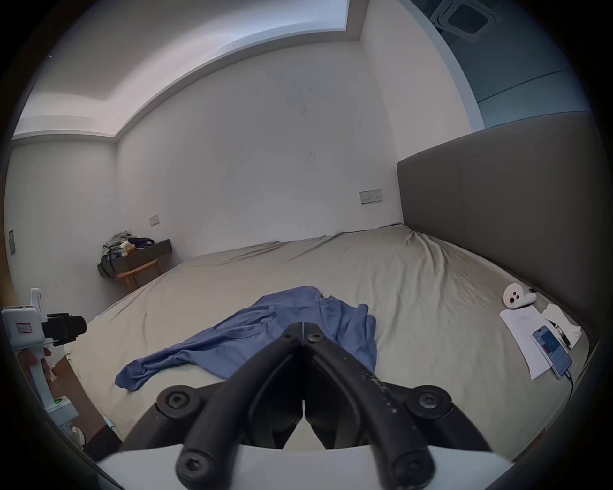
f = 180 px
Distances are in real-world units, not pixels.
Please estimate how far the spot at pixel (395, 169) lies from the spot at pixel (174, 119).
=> 2.22m
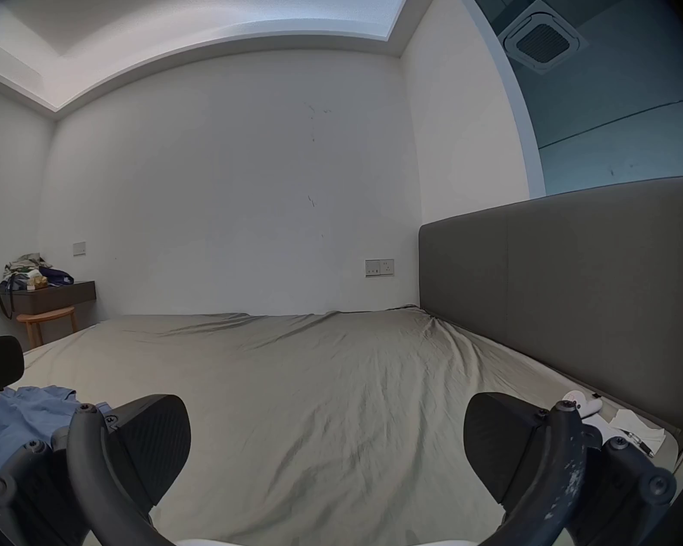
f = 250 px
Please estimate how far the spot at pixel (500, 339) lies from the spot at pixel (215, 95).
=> 2.07m
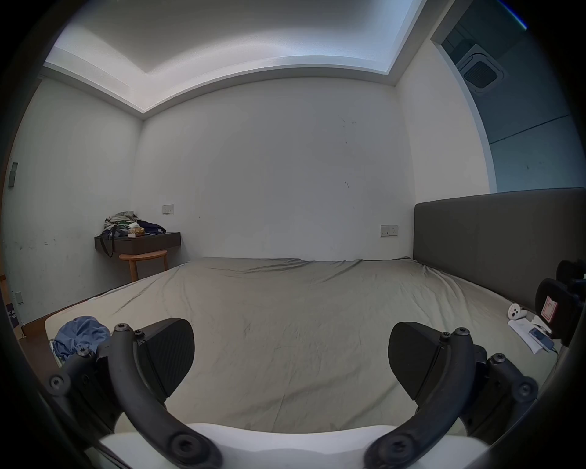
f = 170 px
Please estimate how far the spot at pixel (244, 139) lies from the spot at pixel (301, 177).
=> 0.67m
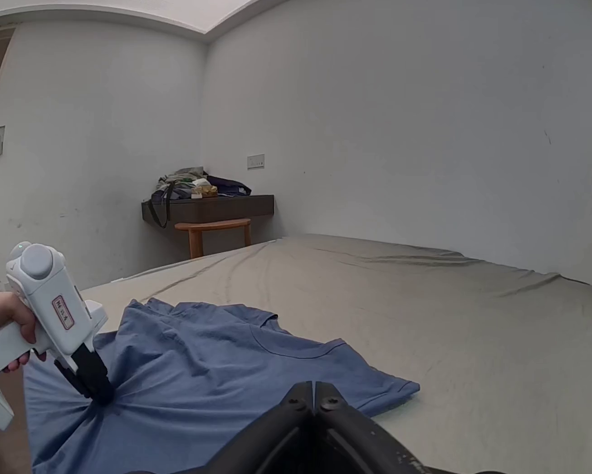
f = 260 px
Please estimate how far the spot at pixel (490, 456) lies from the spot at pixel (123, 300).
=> 0.85m
